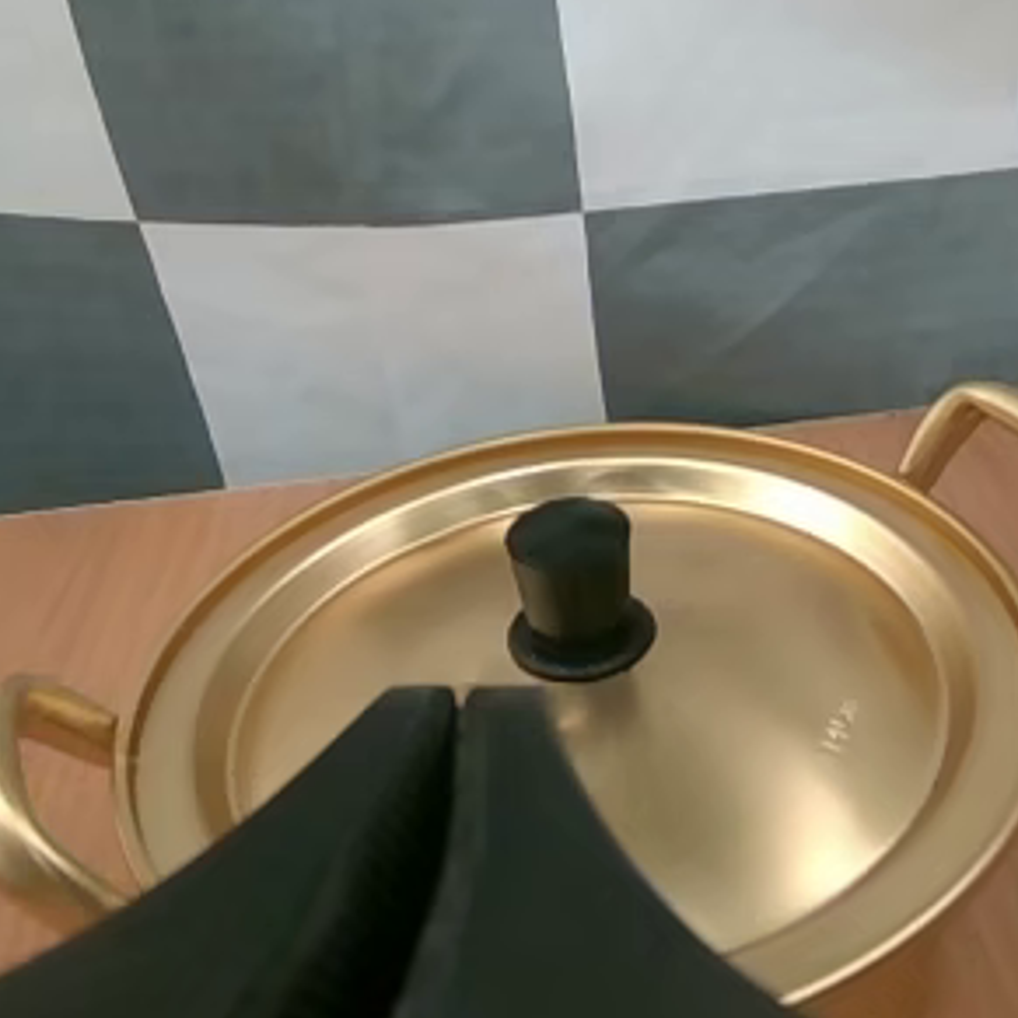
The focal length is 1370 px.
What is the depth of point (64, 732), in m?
0.245
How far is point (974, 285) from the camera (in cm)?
46.8
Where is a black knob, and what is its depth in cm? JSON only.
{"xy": [578, 589], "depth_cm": 23.9}
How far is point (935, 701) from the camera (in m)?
0.243
